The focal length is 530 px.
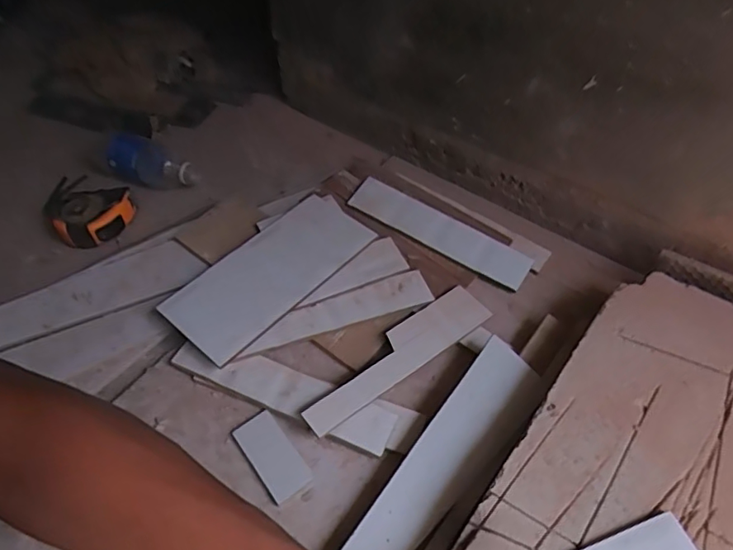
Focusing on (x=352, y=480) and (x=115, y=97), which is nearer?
(x=352, y=480)

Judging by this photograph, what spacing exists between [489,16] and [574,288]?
33.1 cm

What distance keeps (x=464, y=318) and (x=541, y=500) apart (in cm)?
22.4

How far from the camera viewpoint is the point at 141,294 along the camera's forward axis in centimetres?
63.4

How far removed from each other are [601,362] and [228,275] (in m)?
0.406

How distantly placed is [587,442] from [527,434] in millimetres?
52

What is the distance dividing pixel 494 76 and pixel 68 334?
572 millimetres

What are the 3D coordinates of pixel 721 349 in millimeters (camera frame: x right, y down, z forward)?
(346, 73, 521)

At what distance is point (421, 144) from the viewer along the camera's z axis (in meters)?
0.783

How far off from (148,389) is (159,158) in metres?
0.325

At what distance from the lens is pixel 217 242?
0.666 meters

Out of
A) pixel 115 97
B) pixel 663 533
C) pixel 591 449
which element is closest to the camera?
pixel 663 533

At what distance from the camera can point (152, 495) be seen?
0.302 m

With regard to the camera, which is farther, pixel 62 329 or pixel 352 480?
pixel 62 329

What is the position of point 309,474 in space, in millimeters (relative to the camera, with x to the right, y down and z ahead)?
(-56, 194, 521)

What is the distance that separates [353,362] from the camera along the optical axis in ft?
1.963

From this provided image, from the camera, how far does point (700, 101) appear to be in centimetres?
51.5

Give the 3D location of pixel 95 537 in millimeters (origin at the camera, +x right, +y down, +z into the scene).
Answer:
(-155, 150, 305)

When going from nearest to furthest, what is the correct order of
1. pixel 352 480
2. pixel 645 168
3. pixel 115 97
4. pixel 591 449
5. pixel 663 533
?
pixel 663 533 → pixel 591 449 → pixel 352 480 → pixel 645 168 → pixel 115 97

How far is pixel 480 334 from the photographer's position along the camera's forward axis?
61.1cm

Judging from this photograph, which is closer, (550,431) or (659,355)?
(550,431)

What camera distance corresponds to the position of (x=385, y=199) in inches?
27.98

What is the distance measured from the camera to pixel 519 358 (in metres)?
0.562
